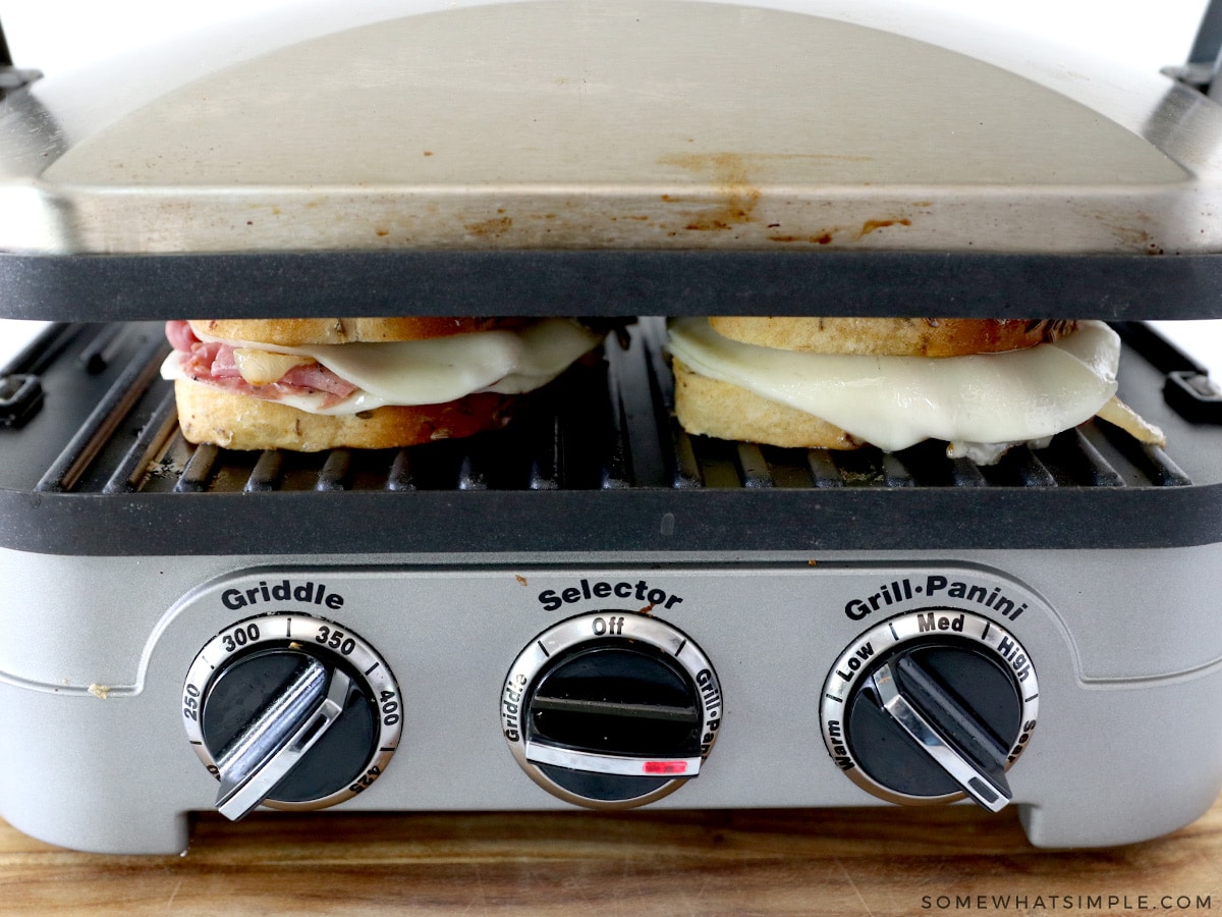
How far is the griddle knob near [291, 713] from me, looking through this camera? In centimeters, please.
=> The depth is 41.4 cm.
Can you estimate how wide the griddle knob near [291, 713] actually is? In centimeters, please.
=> 5.3 cm
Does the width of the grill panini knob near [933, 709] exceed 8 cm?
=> no
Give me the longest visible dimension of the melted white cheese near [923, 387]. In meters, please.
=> I make the melted white cheese near [923, 387] about 0.111 m.
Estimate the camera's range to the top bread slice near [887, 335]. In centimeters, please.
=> Close to 41.8 cm.
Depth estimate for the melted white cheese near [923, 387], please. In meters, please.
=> About 0.424 m.
